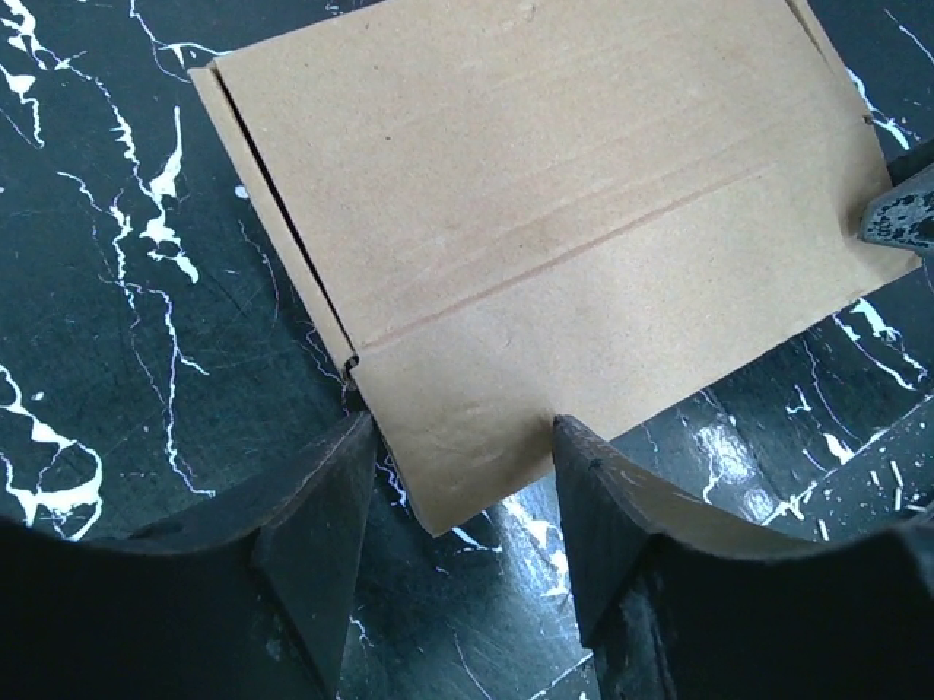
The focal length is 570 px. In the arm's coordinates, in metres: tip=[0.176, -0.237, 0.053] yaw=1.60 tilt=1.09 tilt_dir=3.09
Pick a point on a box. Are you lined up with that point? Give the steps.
Box: at (540, 219)
Spot straight below the gripper: (461, 429)
Gap right in the image ~ 0.019 m
Gap up in the image ~ 0.056 m
Image right, in the arm's axes = (cos(yaw), sin(yaw)) = (cos(1.60), sin(1.60)) = (-0.029, 1.000)
Image up, in the arm's axes = (-sin(yaw), cos(yaw)) = (-1.000, -0.029)
Move = gap right * image right + gap up * image up = 0.019 * (-0.029, 1.000) + 0.056 * (-1.000, -0.029) = (-0.057, 0.017) m
Goal = tip + move = (0.176, -0.237) + (-0.057, 0.017) = (0.119, -0.220) m
Distance to move = sqrt((-0.057)**2 + 0.017**2) = 0.059 m
Lined up (within 0.02 m)? 0.059 >= 0.02, so no
